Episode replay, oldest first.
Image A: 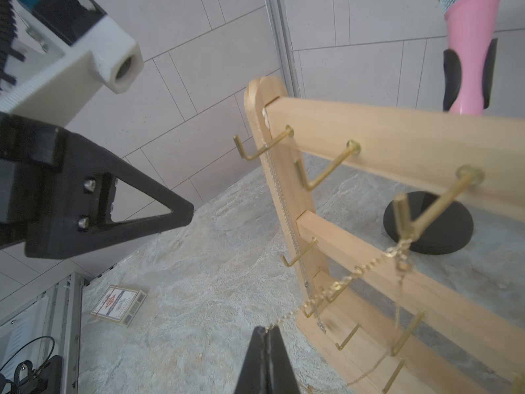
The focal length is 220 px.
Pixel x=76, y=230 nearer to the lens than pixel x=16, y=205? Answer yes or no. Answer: no
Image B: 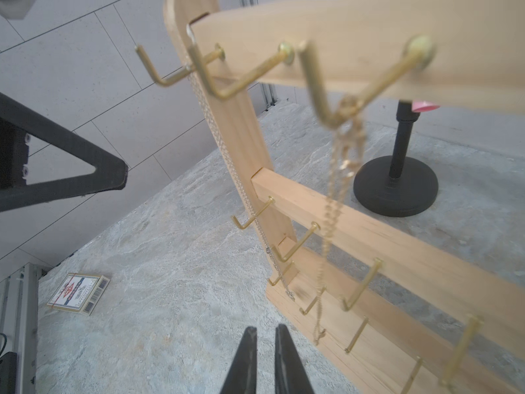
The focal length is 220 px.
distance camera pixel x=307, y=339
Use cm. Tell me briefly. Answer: 24.7 cm or so.
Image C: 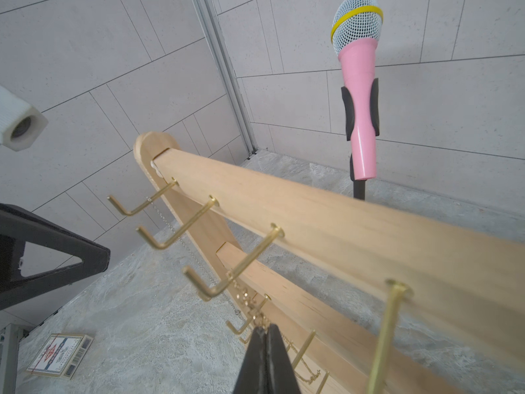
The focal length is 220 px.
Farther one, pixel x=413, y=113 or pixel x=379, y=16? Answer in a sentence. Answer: I think pixel x=413, y=113.
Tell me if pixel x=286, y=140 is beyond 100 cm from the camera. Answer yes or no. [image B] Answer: no
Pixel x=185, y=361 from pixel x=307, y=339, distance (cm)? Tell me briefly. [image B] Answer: About 15.8 cm, straight-line.
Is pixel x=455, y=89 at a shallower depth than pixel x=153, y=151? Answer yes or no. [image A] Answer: yes
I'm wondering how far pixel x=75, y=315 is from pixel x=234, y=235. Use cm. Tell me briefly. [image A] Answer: About 36.9 cm.
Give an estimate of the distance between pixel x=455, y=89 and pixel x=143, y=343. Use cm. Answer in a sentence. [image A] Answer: They're about 51.8 cm apart.
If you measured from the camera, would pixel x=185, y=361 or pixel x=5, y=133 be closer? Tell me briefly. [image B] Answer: pixel x=5, y=133
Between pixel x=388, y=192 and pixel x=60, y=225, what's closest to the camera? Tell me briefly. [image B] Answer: Pixel x=388, y=192, by the look of it.
